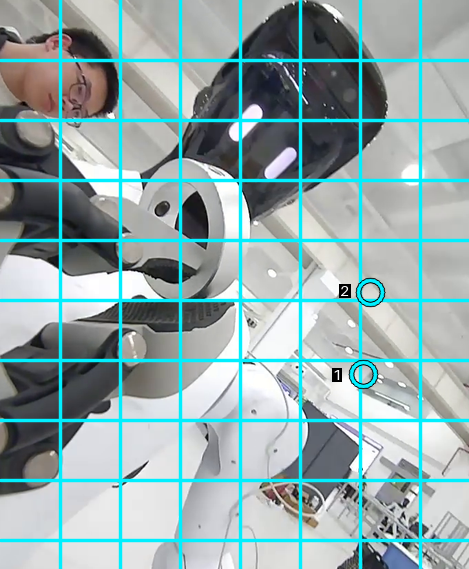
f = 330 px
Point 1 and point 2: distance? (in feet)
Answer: 7.0 feet
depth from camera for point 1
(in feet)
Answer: 22.4 feet
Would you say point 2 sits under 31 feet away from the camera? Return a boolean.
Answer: True
